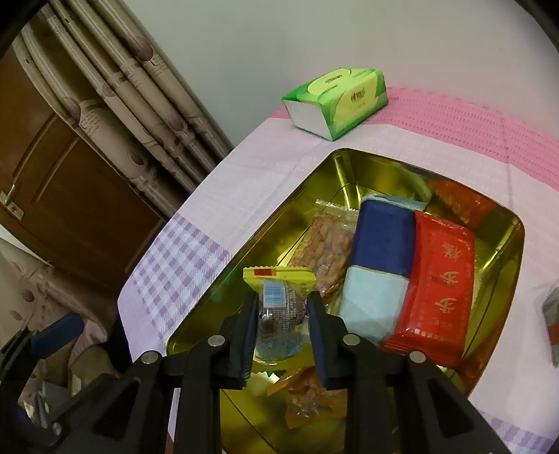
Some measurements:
[INFO] front-most of point (273, 347), point (130, 172): point (273, 347)
[INFO] point (144, 347)/point (439, 261) closer to camera: point (439, 261)
[INFO] sensor-to-point (340, 268) distance: 15.9 centimeters
[INFO] camera range to point (175, 276): 26.2 centimeters
[INFO] spatial distance point (144, 347) to point (258, 116): 68.7 centimeters
